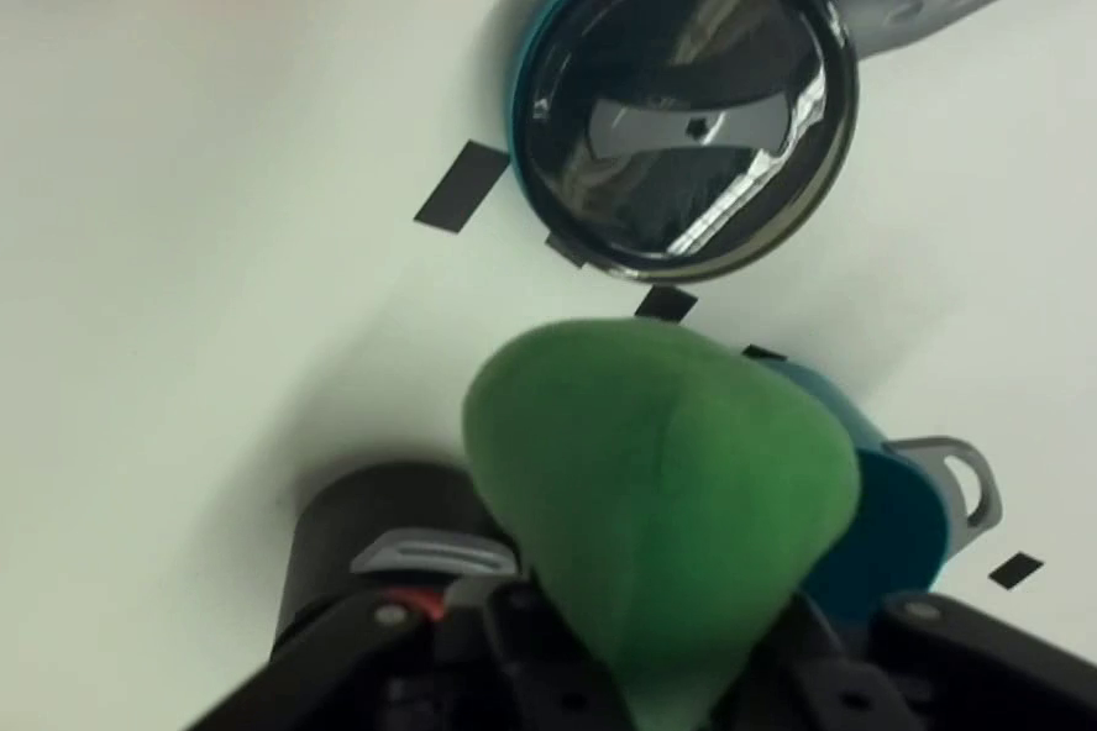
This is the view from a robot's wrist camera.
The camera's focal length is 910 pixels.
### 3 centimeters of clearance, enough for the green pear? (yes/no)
no

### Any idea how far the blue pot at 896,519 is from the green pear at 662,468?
roughly 29.6 centimeters

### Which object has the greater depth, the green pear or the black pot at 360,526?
the black pot

